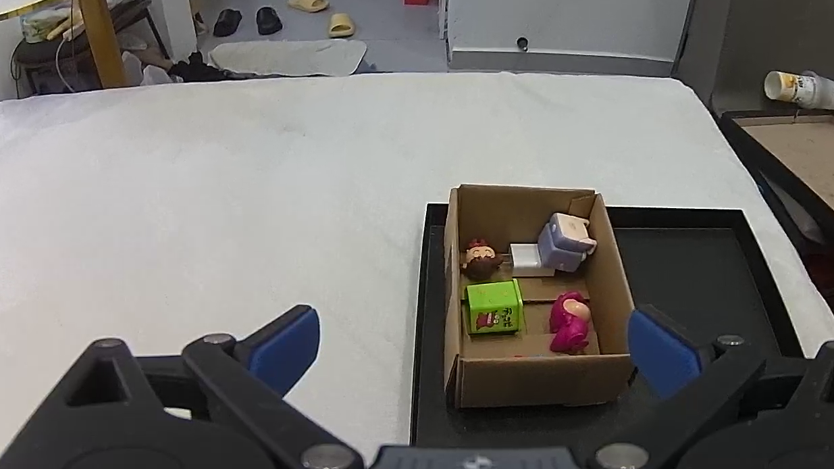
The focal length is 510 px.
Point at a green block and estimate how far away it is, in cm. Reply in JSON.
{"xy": [493, 305], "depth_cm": 45.6}
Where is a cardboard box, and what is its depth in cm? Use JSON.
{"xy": [493, 369], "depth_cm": 36.7}
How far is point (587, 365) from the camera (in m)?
0.368
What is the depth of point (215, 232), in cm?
57.3
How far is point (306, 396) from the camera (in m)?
0.425
